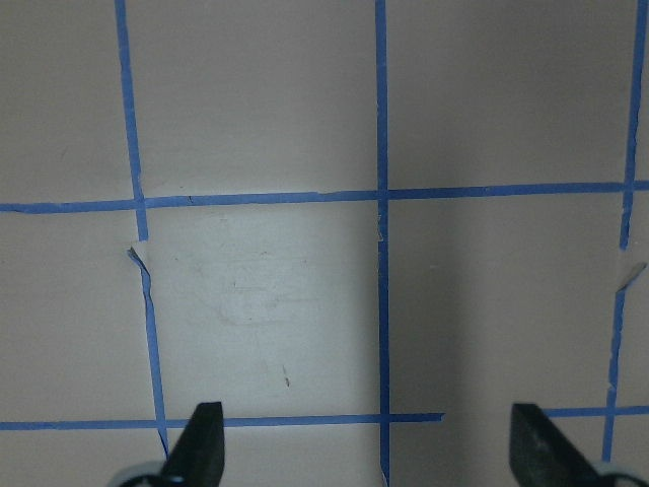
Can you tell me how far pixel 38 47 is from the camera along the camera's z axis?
1.446 ft

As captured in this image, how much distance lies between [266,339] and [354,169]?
0.645 feet

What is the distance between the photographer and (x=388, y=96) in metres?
0.447

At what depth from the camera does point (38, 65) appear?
1.456 feet

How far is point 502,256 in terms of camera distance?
1.554 ft

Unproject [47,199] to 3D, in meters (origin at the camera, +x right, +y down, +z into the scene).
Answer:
(-0.278, -0.046, 0.467)

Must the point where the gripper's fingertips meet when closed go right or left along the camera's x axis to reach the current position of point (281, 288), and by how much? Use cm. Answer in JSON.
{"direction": "left", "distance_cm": 5.9}

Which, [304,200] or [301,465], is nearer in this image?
[304,200]

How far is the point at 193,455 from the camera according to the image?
0.116 metres

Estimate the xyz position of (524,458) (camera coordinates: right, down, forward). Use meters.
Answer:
(0.056, 0.061, 0.134)

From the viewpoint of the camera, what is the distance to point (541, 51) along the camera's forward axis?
1.440 feet

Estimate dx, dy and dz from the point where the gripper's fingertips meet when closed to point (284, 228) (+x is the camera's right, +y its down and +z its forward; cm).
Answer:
(-5.5, -7.4, 31.0)

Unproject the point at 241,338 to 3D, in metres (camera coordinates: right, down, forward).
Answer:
(-0.089, 0.097, 0.491)

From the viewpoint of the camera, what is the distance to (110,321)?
48.9 centimetres

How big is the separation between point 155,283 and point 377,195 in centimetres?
24.3

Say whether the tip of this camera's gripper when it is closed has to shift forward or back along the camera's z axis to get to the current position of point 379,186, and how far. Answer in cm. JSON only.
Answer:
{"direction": "forward", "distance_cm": 30.2}

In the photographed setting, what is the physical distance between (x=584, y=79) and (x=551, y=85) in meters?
0.032

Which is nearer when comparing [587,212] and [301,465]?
[587,212]

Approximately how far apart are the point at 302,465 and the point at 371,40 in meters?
0.445

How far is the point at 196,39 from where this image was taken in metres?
0.439

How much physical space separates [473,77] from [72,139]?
38.9cm

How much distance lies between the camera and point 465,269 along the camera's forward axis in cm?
47.6

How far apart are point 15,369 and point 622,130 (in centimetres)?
66.3

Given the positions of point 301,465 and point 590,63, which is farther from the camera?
point 301,465

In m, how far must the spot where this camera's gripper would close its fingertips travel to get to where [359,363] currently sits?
0.342
